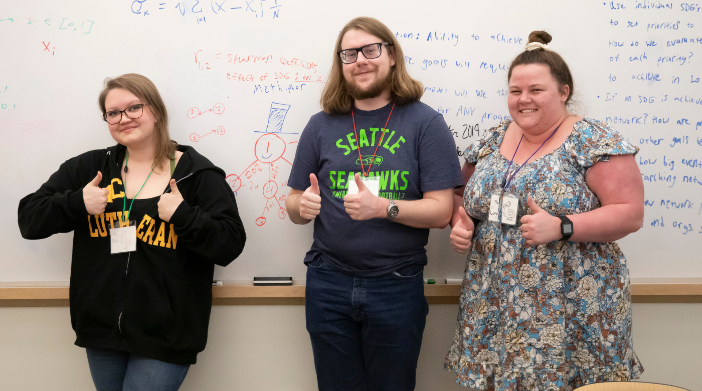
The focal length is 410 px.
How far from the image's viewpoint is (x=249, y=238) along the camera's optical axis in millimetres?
1951

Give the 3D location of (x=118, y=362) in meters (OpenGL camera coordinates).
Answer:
(-0.93, -0.66, -1.62)

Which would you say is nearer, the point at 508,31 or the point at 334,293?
the point at 334,293

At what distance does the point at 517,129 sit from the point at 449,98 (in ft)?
1.41

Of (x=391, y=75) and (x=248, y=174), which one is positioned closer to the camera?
(x=391, y=75)

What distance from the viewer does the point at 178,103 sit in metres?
1.90

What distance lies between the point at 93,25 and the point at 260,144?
0.93 meters

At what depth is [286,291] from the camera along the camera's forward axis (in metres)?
1.91

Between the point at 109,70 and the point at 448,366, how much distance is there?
199 cm

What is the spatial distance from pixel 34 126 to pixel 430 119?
71.6 inches

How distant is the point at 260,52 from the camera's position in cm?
188

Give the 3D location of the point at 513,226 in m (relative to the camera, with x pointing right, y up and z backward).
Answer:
(0.57, -0.11, -1.43)

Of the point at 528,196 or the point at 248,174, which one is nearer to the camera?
the point at 528,196

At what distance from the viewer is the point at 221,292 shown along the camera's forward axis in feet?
6.27

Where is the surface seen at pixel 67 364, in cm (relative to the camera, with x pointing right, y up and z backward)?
(-137, -82, -197)

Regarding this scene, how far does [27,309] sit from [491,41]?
2533mm

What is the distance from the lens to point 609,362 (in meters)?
1.40

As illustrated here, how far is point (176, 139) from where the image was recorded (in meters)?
1.92

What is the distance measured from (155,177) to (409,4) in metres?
1.35

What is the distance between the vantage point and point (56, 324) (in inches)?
76.9

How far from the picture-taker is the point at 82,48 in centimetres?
187
